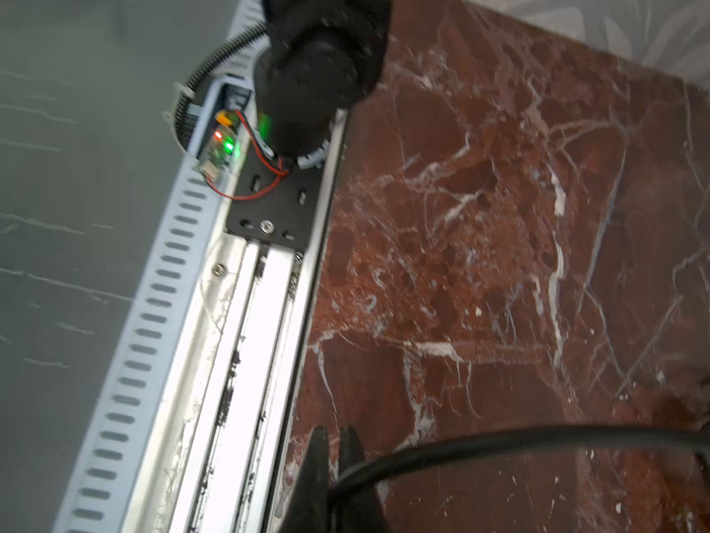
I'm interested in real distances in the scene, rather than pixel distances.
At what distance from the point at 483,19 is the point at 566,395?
0.401 meters

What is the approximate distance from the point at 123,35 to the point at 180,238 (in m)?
0.192

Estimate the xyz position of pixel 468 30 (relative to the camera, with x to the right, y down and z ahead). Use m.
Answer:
(0.132, -0.261, 0.369)

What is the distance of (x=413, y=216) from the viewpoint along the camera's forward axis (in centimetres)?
29.2

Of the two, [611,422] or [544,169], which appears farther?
[544,169]

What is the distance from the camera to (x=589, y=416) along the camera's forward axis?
290 millimetres

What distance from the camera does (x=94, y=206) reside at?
22.0cm

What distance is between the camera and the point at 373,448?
23.6cm

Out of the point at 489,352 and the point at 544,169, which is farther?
the point at 544,169

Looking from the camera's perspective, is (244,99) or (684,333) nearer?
(244,99)

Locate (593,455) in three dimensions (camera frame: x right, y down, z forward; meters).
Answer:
(0.207, 0.155, 0.281)

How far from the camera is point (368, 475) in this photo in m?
0.076

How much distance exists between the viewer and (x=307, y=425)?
0.745ft

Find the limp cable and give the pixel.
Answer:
(514, 438)

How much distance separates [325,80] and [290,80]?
2.0 centimetres

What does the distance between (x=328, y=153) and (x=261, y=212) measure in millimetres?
89

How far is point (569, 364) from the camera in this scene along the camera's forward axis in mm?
297

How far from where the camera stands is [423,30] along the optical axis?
1.154 feet
